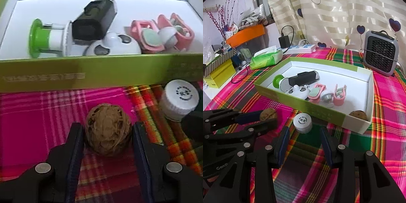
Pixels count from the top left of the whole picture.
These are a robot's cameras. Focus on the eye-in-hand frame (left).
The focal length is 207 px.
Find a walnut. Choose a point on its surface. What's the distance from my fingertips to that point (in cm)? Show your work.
Where the fingertips would meet: at (106, 129), depth: about 13.1 cm
Walnut: at (108, 129), depth: about 10.8 cm
Ahead = object depth - fingertip depth = 10.8 - 13.1 = -2.3 cm
Right of the fingertips: about 0.1 cm
Down from the fingertips: about -0.6 cm
Total distance = sqrt(ahead^2 + right^2 + down^2) = sqrt((-2.3)^2 + 0.1^2 + (-0.6)^2) = 2.4 cm
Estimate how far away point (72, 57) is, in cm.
12.9
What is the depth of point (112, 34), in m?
0.167
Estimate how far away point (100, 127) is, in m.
0.109
